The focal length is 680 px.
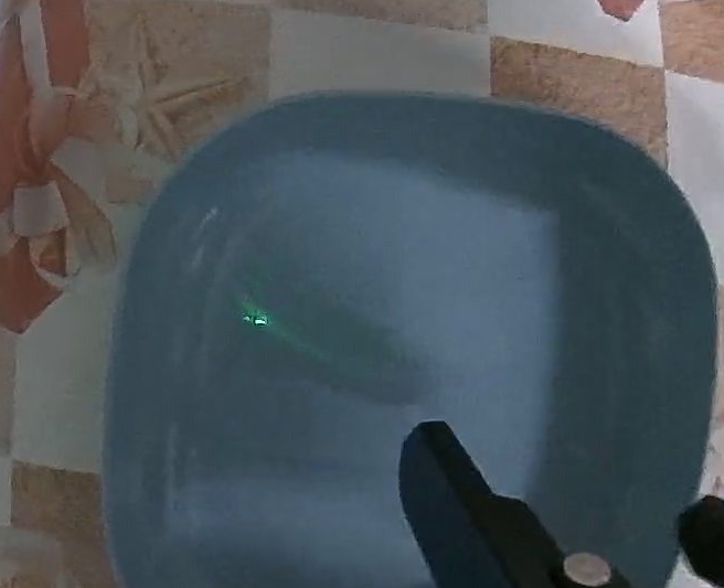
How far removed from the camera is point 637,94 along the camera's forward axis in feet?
0.537

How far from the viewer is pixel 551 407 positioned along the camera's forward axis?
169 mm

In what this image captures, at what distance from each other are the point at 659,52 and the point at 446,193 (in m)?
0.075

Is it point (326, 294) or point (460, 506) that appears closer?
point (460, 506)

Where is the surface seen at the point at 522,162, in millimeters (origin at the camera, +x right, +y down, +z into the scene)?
(39, -30, 158)

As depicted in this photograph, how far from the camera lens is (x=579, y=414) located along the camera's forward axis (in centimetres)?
17.0

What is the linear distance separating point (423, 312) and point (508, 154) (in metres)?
0.042

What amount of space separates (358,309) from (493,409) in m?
0.043

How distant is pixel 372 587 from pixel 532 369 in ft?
0.219

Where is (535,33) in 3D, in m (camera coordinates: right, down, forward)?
(0.046, -0.063, 0.158)

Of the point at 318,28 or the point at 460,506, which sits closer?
the point at 460,506

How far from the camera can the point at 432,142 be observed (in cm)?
15.3

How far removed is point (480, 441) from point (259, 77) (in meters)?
0.103

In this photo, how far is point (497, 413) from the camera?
6.57 inches

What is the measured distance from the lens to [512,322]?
16.7 centimetres

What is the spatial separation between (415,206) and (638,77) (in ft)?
0.236

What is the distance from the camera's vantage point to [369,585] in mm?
160

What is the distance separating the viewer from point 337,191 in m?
0.157

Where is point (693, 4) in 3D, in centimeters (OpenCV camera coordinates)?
(10.2, -8.0, 16.9)

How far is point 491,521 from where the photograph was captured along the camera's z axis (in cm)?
8.9
